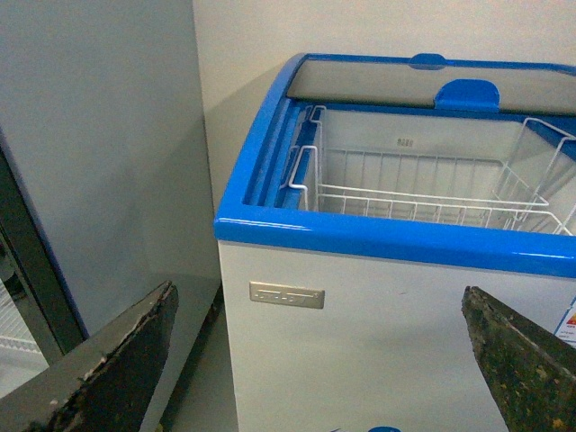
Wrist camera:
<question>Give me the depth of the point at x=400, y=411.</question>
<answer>40.3 cm</answer>
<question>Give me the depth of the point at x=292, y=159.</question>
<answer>47.0 cm</answer>
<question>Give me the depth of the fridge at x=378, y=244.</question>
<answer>28.6 cm</answer>
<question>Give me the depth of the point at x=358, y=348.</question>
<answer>35.9 cm</answer>
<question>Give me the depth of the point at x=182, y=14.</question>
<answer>72.4 cm</answer>
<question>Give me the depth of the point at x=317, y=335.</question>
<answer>35.8 cm</answer>
